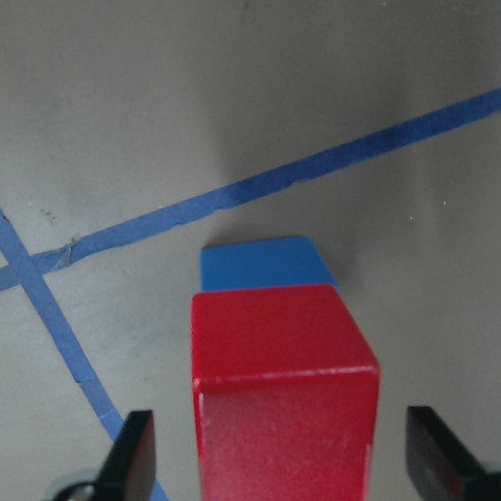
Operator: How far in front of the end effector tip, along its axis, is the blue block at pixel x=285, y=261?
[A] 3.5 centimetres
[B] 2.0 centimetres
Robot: [A] 3.5 centimetres
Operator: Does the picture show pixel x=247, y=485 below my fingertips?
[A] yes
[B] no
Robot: [A] yes
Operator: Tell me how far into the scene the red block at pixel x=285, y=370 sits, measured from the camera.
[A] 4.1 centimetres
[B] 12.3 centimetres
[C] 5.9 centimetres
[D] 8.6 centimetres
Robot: [B] 12.3 centimetres
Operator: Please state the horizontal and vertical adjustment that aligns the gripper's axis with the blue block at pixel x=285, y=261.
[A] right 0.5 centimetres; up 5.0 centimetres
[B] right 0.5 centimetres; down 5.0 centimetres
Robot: [A] right 0.5 centimetres; up 5.0 centimetres
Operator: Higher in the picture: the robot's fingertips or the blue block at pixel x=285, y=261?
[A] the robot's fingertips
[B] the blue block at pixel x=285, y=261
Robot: [B] the blue block at pixel x=285, y=261
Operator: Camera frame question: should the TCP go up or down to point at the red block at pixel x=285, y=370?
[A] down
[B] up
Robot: [B] up
